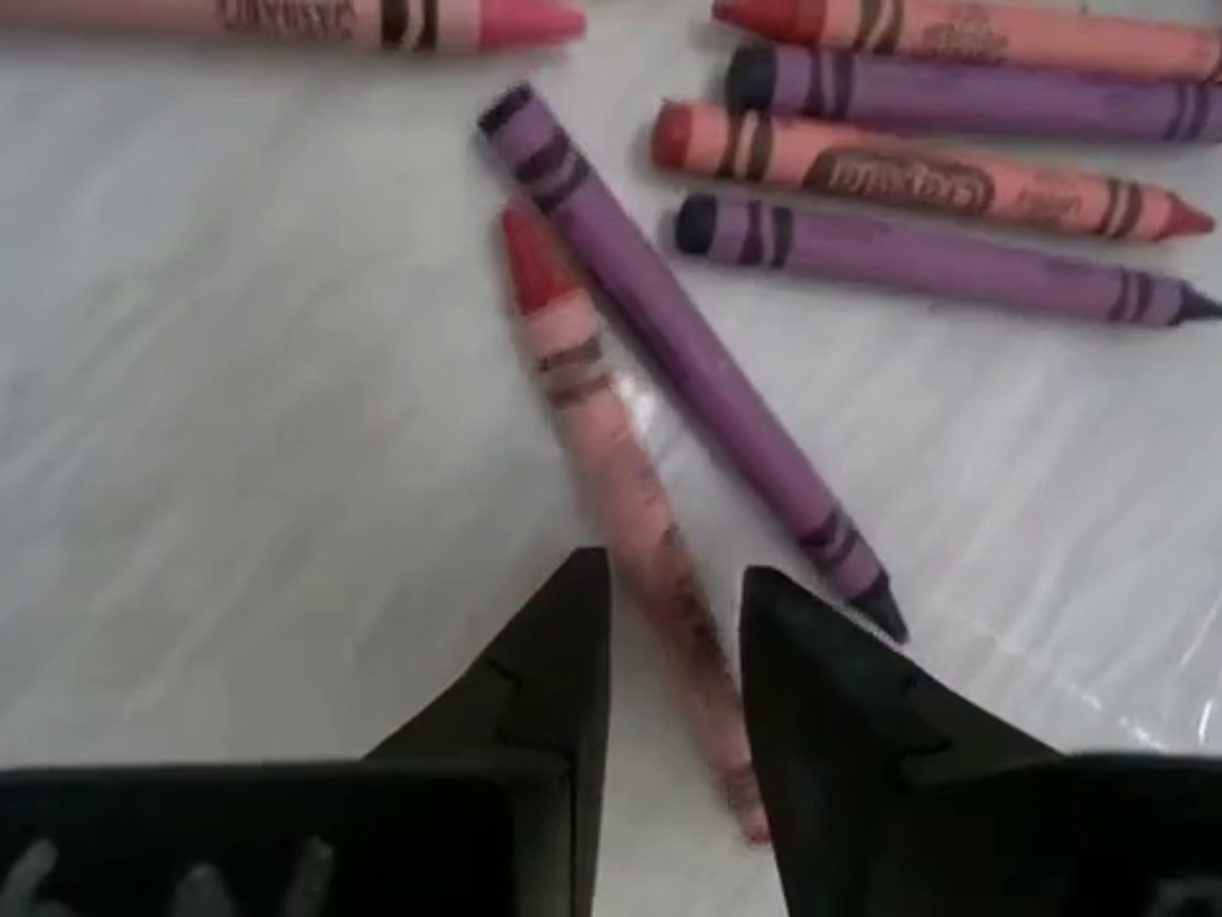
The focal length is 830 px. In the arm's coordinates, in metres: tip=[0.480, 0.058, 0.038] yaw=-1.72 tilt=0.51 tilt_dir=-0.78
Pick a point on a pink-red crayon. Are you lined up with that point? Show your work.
Pink-red crayon: pixel (602, 421)
Spot straight below the gripper: (661, 599)
Offset right in the picture ≈ -0.010 m
Offset up in the picture ≈ 0.024 m
Picture right, in the arm's axes = (cos(yaw), sin(yaw)) = (cos(-1.72), sin(-1.72)) = (-0.149, -0.989)
Picture up, in the arm's axes = (-sin(yaw), cos(yaw)) = (0.989, -0.149)
Move = offset right * picture right + offset up * picture up = -0.010 * (-0.149, -0.989) + 0.024 * (0.989, -0.149) = (0.025, 0.006) m
New position = tip + move = (0.480, 0.058) + (0.025, 0.006) = (0.505, 0.064) m
Distance to move = sqrt(0.025^2 + 0.006^2) = 0.026 m
Lined up (within 0.02 m)? 0.026 >= 0.02, so no
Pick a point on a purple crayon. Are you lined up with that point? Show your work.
Purple crayon: pixel (665, 345)
Spot straight below the gripper: (661, 599)
Offset right in the picture ≈ -0.002 m
Offset up in the picture ≈ 0.034 m
Picture right, in the arm's axes = (cos(yaw), sin(yaw)) = (cos(-1.72), sin(-1.72)) = (-0.149, -0.989)
Picture up, in the arm's axes = (-sin(yaw), cos(yaw)) = (0.989, -0.149)
Move = offset right * picture right + offset up * picture up = -0.002 * (-0.149, -0.989) + 0.034 * (0.989, -0.149) = (0.034, -0.003) m
New position = tip + move = (0.480, 0.058) + (0.034, -0.003) = (0.514, 0.055) m
Distance to move = sqrt(0.034^2 + (-0.003)^2) = 0.034 m
Lined up (within 0.02 m)? 0.034 >= 0.02, so no
